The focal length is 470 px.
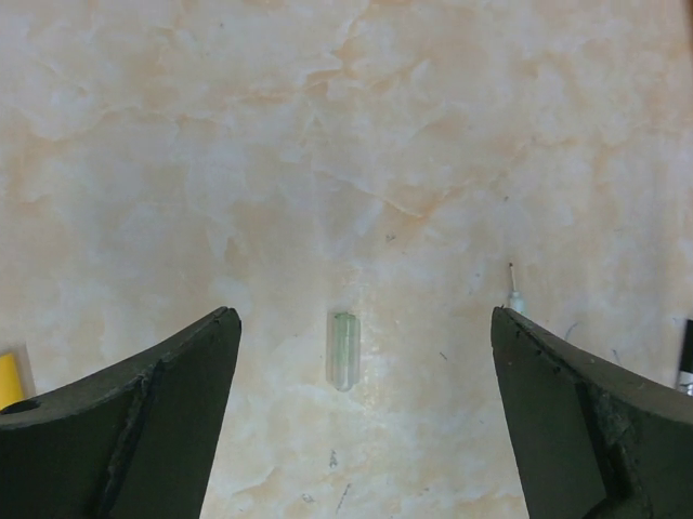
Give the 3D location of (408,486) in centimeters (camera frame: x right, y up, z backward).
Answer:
(3.9, -14.1, -28.8)

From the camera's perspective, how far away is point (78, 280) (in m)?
0.229

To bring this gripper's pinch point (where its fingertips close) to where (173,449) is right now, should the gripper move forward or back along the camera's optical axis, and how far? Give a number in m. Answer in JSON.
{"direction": "back", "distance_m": 0.048}

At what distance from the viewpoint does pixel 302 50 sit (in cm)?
26.0

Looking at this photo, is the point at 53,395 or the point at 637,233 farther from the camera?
the point at 637,233

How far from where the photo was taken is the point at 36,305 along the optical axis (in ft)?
0.734

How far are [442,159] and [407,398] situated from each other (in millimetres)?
149

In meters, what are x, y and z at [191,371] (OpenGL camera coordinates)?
(-0.036, -0.026, -0.110)

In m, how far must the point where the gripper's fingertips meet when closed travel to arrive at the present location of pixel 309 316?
0.120

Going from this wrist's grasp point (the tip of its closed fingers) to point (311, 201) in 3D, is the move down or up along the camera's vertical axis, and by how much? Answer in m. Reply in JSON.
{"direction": "up", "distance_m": 0.052}

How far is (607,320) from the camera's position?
13.24 inches

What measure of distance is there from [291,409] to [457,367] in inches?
4.25

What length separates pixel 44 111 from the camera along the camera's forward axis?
8.76 inches

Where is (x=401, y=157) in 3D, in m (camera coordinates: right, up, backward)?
(0.033, 0.061, -0.280)

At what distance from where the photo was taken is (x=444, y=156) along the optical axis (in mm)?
289

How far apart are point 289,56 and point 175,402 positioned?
0.211m

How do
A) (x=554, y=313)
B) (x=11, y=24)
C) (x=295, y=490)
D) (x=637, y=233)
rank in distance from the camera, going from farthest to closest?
(x=637, y=233) → (x=554, y=313) → (x=295, y=490) → (x=11, y=24)

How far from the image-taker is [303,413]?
0.266m

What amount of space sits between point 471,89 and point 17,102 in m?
0.246

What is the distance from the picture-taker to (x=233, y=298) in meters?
0.252

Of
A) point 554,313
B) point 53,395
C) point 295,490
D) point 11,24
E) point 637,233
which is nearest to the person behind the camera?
point 53,395

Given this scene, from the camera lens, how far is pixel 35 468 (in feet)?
0.197

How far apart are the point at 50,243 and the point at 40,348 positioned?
0.164ft

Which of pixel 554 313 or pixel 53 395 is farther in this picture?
pixel 554 313

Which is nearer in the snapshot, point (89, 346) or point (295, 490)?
point (89, 346)

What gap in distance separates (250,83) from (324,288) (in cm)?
11.8

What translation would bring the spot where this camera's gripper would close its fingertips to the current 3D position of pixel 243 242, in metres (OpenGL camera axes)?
(-0.061, 0.028, -0.104)
